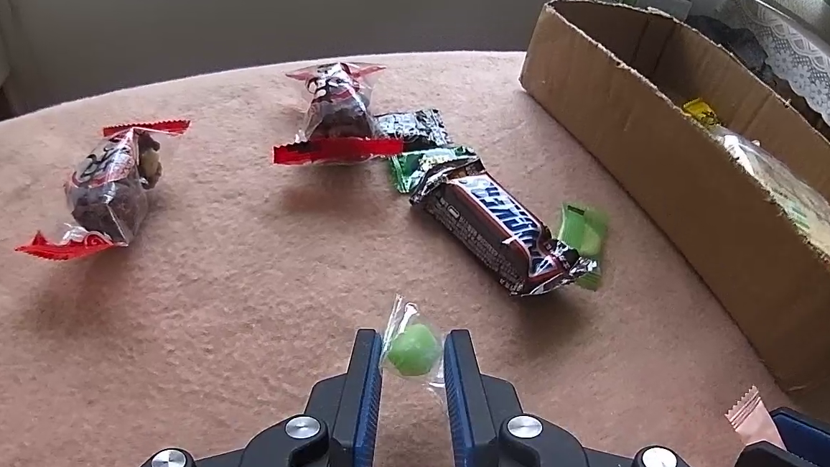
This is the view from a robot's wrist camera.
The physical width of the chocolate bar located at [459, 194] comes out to 2.8cm.
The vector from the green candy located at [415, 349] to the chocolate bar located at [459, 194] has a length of 8.2cm.
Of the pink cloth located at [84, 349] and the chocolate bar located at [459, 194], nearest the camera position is the pink cloth.
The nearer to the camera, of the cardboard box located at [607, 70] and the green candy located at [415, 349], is the green candy.
